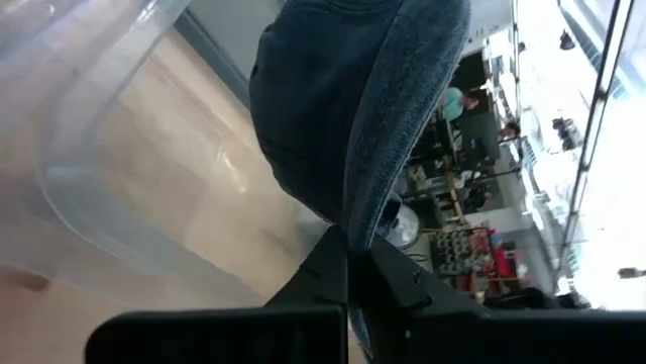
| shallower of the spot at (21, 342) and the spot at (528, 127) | the spot at (21, 342) |
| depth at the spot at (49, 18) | 9.4 inches |
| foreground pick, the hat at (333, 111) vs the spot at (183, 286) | the hat at (333, 111) |
